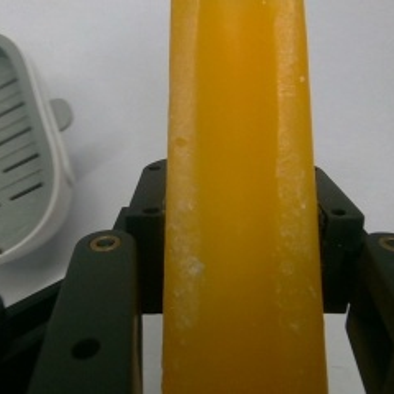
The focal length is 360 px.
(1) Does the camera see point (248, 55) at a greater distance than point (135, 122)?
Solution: no
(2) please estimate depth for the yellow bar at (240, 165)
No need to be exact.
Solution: ~75 millimeters
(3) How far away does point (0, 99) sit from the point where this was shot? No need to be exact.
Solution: ~200 millimeters
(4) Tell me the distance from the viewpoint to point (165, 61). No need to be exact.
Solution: ~256 millimeters
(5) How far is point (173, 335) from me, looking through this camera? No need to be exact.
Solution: ~70 millimeters
